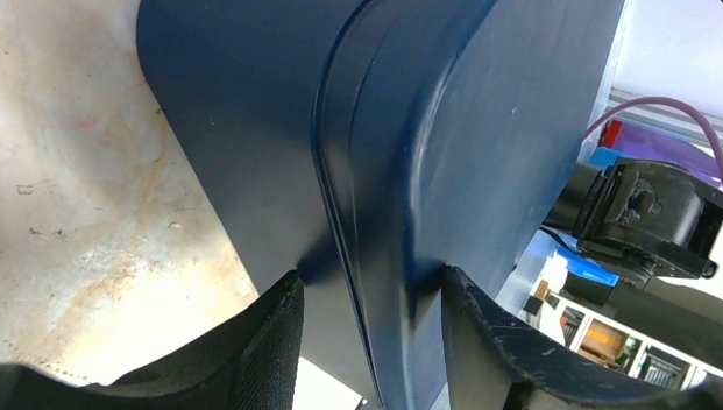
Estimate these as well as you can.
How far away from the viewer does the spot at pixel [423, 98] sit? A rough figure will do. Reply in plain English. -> Roughly 8 centimeters from the viewpoint.
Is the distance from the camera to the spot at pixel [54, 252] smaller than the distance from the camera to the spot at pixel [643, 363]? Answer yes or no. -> yes
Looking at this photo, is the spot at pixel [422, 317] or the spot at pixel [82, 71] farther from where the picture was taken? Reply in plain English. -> The spot at pixel [422, 317] is more distant.
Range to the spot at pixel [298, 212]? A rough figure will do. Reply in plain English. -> Close to 12 centimeters.
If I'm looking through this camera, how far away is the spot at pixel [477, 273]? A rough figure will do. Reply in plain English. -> About 17 centimeters.
